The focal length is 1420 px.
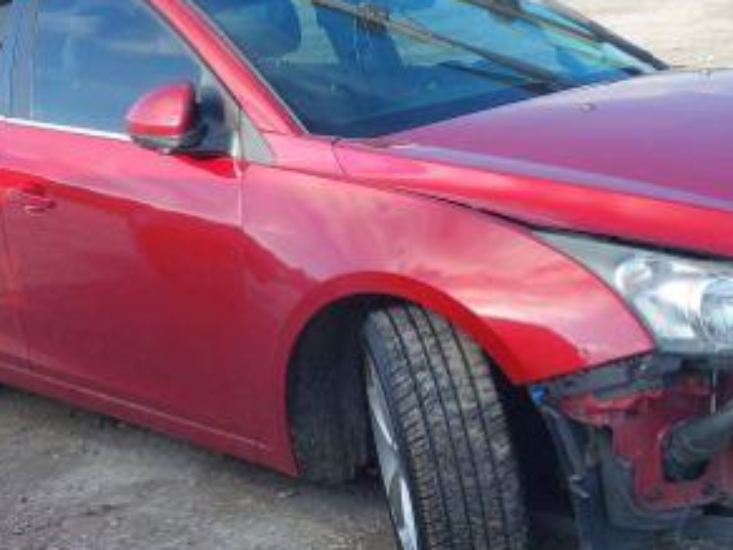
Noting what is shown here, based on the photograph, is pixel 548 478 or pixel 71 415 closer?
pixel 548 478

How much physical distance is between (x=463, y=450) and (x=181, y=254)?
1.13m

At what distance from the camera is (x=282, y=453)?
13.0 ft

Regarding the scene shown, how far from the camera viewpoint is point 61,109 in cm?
452

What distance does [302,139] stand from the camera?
3765 millimetres

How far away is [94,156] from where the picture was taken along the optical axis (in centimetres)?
430

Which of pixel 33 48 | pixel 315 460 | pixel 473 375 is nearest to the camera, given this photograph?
pixel 473 375

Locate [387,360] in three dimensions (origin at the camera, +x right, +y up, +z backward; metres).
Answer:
(0.05, -0.21, -3.43)

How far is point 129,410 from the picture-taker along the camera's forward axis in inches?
175

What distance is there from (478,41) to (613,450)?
1.76 metres

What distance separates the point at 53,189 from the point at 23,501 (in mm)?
1034

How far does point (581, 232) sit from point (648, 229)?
0.15 meters

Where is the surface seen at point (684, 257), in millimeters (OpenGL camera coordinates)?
(689, 37, -3094)

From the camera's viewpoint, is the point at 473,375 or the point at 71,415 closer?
the point at 473,375

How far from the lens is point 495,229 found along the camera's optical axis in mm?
3282

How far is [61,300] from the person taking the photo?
14.8 feet

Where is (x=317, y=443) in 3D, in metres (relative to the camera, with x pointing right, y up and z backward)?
(-0.14, -0.47, -3.93)

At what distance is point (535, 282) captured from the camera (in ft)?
10.5

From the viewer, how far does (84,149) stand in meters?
4.35

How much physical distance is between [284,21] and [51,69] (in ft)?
2.80

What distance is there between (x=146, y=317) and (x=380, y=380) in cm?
100

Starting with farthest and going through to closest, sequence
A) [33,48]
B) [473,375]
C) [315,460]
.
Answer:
[33,48] → [315,460] → [473,375]

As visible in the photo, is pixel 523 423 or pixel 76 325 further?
pixel 76 325
